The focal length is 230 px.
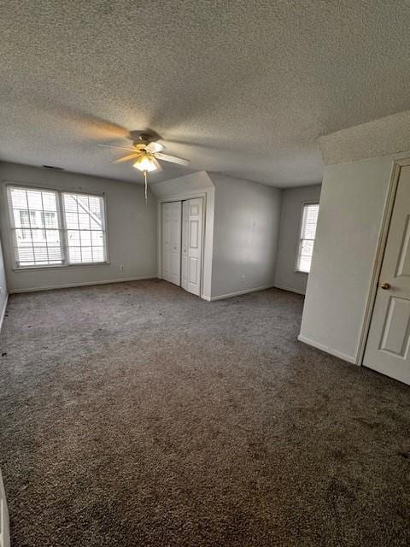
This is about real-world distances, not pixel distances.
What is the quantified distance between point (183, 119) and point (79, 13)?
3.74ft

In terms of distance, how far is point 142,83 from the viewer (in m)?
1.64

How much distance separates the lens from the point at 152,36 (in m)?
1.23

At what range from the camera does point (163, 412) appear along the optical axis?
1.82 m

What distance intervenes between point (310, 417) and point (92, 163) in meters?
4.59

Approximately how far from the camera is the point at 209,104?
188 centimetres

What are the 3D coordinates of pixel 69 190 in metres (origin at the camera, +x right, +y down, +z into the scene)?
(-2.84, -1.74, 4.73)

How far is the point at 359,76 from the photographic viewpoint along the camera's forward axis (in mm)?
1474

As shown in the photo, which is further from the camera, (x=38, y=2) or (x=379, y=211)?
(x=379, y=211)

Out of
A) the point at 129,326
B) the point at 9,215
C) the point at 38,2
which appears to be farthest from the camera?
the point at 9,215

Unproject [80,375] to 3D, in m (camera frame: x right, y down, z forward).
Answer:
(-1.22, 1.00, 2.22)

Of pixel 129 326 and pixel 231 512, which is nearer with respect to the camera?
pixel 231 512

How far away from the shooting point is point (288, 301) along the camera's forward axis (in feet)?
15.8

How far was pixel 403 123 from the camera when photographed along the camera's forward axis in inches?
76.4

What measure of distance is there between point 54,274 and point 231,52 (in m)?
5.08

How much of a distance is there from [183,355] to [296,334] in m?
1.72

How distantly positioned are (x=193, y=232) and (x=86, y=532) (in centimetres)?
434

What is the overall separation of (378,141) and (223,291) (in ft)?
11.1

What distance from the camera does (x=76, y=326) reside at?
323 centimetres

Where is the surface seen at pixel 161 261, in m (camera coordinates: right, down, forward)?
(-1.18, -0.31, 6.16)

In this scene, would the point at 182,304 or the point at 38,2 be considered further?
the point at 182,304

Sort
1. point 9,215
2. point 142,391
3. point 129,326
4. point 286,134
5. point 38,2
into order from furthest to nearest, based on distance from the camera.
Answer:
point 9,215
point 129,326
point 286,134
point 142,391
point 38,2

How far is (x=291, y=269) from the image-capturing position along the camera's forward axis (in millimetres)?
5523
